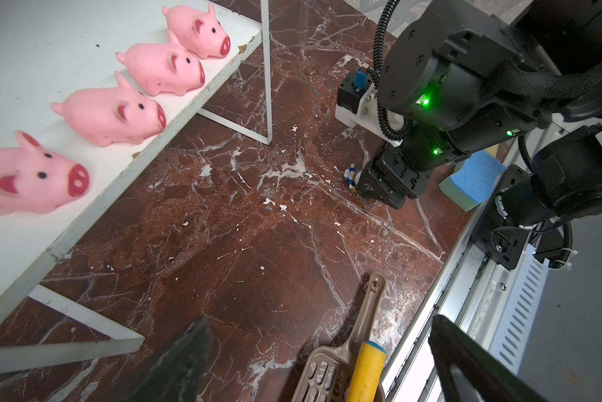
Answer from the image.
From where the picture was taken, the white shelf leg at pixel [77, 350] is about one hundred fifty-five millimetres away.
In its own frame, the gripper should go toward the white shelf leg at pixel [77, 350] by one hundred sixty-seven millimetres left and sixty-nine millimetres down.
